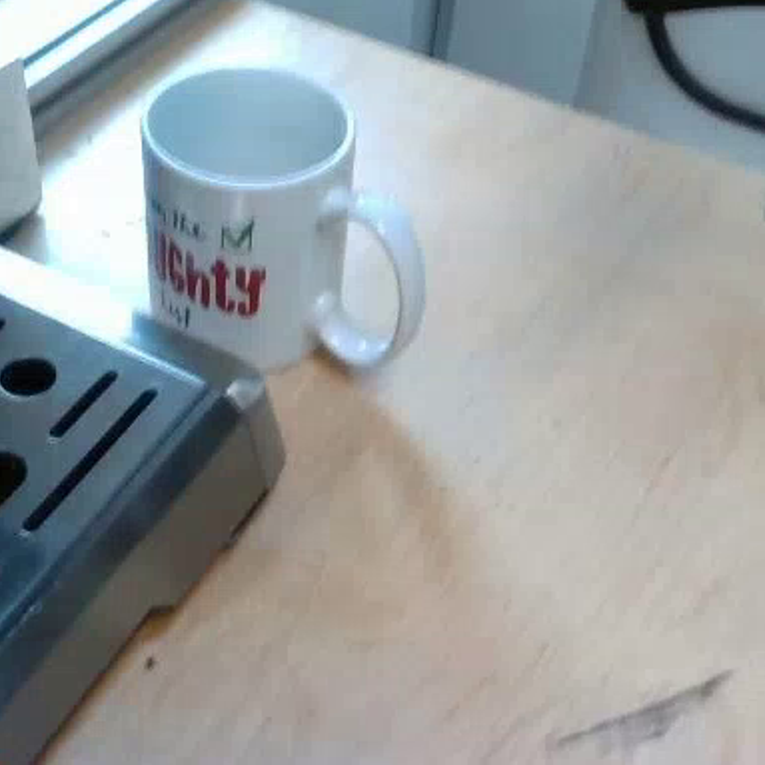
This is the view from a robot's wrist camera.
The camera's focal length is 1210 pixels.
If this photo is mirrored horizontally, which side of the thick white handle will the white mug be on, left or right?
right
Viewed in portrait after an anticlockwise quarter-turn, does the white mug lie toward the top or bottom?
bottom
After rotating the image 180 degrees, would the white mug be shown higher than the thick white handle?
no
